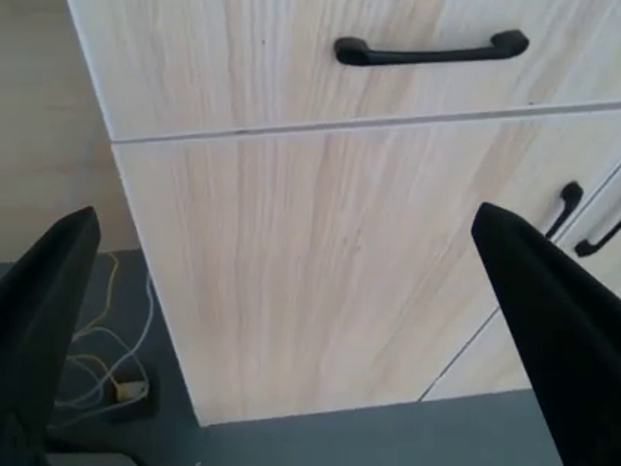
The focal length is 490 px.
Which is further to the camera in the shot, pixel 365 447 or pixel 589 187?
pixel 365 447

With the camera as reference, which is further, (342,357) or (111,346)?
(111,346)

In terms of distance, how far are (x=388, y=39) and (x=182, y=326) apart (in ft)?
1.434

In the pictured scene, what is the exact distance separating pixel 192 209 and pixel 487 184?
0.286 meters

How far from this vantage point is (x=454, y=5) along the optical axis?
31.4 centimetres

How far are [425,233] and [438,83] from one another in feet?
0.708

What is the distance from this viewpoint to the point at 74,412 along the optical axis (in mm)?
964

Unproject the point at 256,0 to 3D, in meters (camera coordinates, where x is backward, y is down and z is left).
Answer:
(-0.278, -0.133, 0.031)

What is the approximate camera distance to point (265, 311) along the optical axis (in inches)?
24.98

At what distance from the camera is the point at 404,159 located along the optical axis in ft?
1.423

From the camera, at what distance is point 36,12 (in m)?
0.661

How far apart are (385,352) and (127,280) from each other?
63.4 centimetres

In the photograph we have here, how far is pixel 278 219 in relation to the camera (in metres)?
0.471

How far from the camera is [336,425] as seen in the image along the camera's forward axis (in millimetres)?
990

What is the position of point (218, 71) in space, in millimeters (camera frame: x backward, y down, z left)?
(-312, -105, 60)

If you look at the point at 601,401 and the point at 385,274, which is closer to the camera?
the point at 601,401

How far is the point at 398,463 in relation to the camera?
0.965 metres
